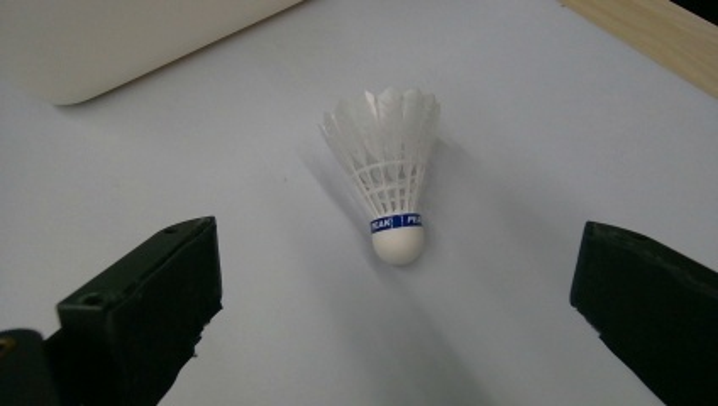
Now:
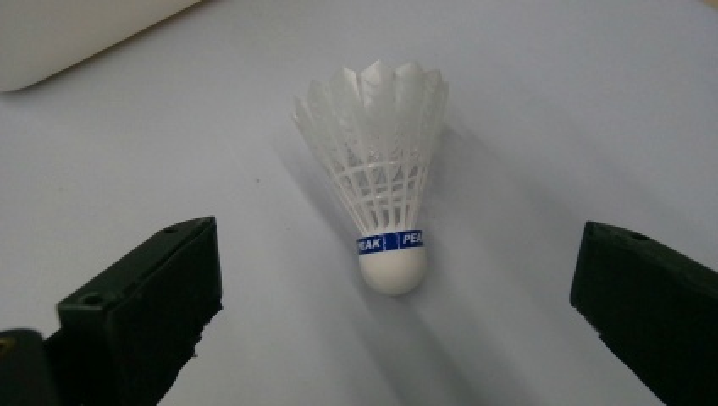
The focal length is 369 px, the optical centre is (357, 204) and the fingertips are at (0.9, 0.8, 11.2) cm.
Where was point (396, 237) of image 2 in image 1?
[401, 218]
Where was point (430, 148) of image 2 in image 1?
[427, 152]
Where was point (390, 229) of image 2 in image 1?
[396, 212]
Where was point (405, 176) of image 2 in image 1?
[408, 172]
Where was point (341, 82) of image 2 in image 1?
[362, 101]
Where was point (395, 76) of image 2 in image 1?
[402, 98]
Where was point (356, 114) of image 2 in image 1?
[373, 125]
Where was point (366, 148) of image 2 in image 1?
[380, 150]
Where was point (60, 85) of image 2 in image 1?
[110, 100]
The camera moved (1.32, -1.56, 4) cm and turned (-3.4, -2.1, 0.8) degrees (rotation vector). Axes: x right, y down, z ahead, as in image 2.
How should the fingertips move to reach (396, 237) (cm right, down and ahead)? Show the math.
In image 1: (401, 218)
Lens distortion: small
With the camera's turn undone = (401, 218) rotated by (3.4, 2.1, -0.8) degrees = (415, 195)
Disparity in y = 195 - 237 = -42 px
Pixels from centre = 195 - 204 = -9 px
Depth = (focal length * move down - pixels from centre * move ahead) / disparity = (369 * (-1.56) - (-9) * 4) / (-42) = (-575.64 - (-36)) / (-42) = -539.64 / (-42) = 12.8 cm
Right of the camera = (x - centre x) * depth / focal length = (396 - 357) * 12.8 / 369 = 1.4 cm
Down from the camera = (y - centre y) * depth / focal length = (237 - 204) * 12.8 / 369 = 1.1 cm
Offset = (right, down, depth) - fingertips = (1.4, 1.1, 12.8) - (0.9, 0.8, 11.2) = (0.5, 0.3, 1.6) cm
Would closing now pinch that exact spot? maybe
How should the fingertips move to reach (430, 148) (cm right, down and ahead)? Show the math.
In image 1: (427, 152)
Lens distortion: small
With the camera's turn undone = (427, 152) rotated by (3.4, 2.1, -0.8) degrees = (441, 128)
Disparity in y = 128 - 148 = -20 px
Pixels from centre = 128 - 204 = -76 px
Depth = (focal length * move down - pixels from centre * move ahead) / disparity = (369 * (-1.56) - (-76) * 4) / (-20) = (-575.64 - (-304)) / (-20) = -271.64 / (-20) = 13.6 cm
Right of the camera = (x - centre x) * depth / focal length = (430 - 357) * 13.6 / 369 = 2.7 cm
Down from the camera = (y - centre y) * depth / focal length = (148 - 204) * 13.6 / 369 = -2.1 cm
Offset = (right, down, depth) - fingertips = (2.7, -2.1, 13.6) - (0.9, 0.8, 11.2) = (1.8, -2.9, 2.4) cm
Would closing now pinch that exact spot? no
